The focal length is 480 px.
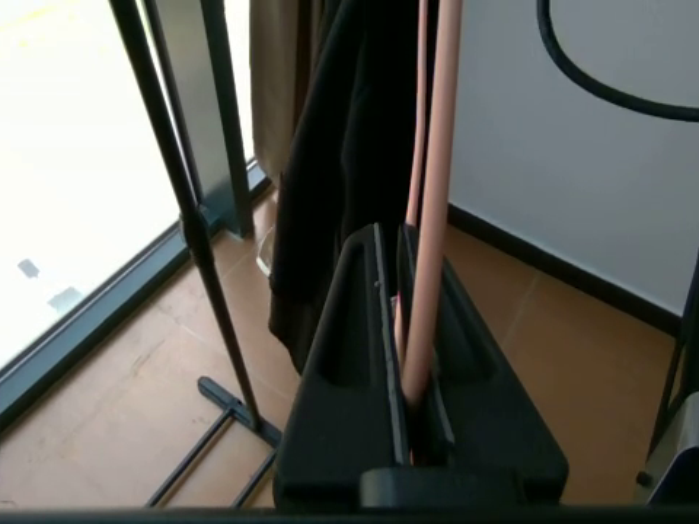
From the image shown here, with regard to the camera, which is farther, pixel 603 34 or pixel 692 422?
pixel 603 34

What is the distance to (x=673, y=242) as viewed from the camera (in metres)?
1.292

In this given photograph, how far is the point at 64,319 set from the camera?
1353 mm

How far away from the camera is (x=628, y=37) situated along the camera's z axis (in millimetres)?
1016

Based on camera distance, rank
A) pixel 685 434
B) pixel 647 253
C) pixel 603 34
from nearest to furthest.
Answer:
pixel 685 434, pixel 603 34, pixel 647 253

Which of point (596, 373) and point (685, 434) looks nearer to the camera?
point (685, 434)

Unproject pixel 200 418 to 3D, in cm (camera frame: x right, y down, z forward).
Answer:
(-39.4, 41.4, 125.8)

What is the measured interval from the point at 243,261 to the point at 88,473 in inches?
28.93

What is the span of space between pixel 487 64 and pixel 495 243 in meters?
0.634

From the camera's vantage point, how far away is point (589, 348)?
1446mm

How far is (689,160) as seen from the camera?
1.122 metres

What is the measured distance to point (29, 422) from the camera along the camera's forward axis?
122.6cm

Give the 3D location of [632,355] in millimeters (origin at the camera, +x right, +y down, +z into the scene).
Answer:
(874, 290, 1443)

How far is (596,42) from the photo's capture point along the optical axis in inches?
41.84

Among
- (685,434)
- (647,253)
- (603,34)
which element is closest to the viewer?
(685,434)

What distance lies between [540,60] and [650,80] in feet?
0.811

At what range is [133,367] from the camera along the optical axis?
1.333m

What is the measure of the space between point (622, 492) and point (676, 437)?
3.430ft

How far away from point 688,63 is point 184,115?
120.7 cm

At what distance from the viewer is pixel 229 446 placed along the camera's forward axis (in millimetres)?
1218

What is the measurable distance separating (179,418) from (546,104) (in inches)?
49.97

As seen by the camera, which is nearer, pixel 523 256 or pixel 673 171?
pixel 673 171

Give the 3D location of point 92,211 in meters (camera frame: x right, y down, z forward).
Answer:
(-0.770, -0.151, 1.429)
